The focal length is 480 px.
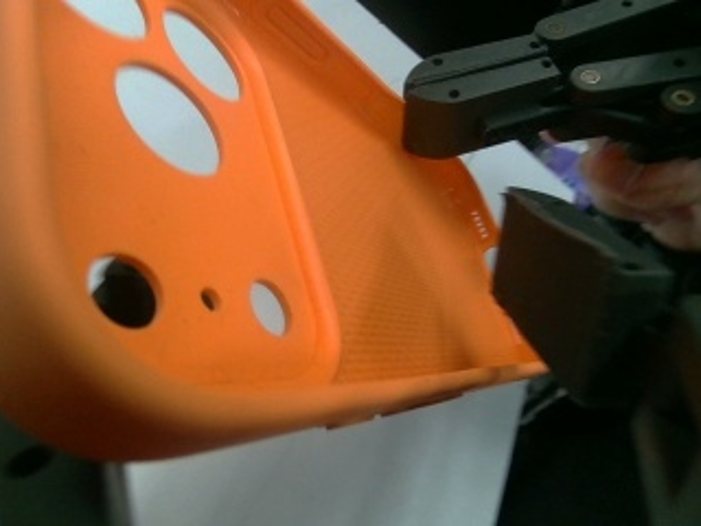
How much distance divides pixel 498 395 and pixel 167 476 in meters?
0.197

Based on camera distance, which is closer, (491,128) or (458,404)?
(491,128)

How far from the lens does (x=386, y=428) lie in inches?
9.34

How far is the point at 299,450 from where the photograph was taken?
208mm

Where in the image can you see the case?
(303, 220)

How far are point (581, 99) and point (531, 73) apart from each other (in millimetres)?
14

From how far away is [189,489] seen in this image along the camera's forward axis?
17.7 cm

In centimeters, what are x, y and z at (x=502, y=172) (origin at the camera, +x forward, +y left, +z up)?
(42.6, -13.4, 8.0)

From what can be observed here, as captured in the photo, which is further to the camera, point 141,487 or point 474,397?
point 474,397

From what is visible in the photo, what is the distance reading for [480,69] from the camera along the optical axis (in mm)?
129

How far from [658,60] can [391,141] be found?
71 mm

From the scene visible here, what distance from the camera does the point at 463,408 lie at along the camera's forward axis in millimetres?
271

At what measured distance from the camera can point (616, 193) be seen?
0.142m

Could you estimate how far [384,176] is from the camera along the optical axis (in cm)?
12.3

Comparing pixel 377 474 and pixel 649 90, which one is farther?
pixel 377 474

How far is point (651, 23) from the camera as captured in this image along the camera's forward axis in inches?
5.55

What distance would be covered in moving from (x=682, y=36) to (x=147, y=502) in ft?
0.759

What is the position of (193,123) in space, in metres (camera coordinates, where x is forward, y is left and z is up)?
(0.267, 0.089, 0.079)
